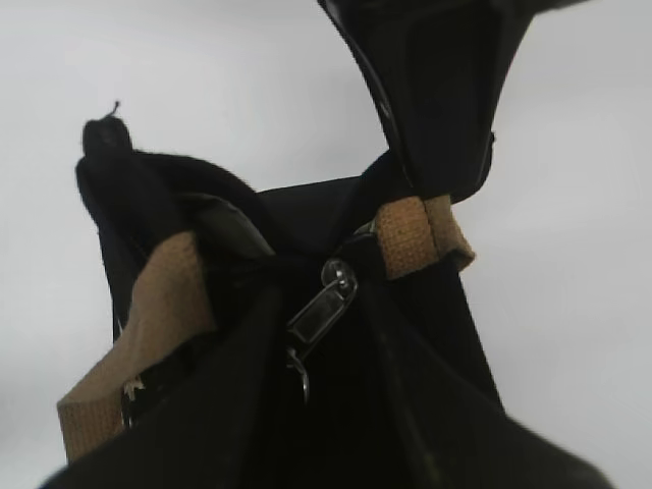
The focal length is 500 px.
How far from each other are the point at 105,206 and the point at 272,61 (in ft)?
0.877

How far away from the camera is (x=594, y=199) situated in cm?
36.7

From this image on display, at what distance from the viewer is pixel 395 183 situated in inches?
4.94

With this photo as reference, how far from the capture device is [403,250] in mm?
125

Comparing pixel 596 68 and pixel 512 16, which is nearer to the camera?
pixel 512 16

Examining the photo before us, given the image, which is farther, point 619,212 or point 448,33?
point 619,212

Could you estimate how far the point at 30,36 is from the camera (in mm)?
344

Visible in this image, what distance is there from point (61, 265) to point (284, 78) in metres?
0.191

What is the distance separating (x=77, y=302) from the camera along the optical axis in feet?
1.016

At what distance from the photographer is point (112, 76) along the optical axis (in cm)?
34.5

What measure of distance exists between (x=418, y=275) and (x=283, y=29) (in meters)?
0.290

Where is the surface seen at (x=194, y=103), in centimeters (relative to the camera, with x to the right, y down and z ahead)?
(-9.2, -8.4, 34.4)

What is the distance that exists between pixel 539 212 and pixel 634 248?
0.072m

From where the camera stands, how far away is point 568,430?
338 millimetres

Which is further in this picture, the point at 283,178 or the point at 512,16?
the point at 283,178

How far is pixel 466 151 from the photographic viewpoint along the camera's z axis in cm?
12.2

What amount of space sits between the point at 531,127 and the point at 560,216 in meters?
0.069

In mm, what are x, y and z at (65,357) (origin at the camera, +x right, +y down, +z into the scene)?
(-157, 79, 302)

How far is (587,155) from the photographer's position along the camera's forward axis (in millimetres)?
374

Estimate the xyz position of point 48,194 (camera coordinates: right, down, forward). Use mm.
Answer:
(-178, -20, 321)

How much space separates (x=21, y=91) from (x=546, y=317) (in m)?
0.387
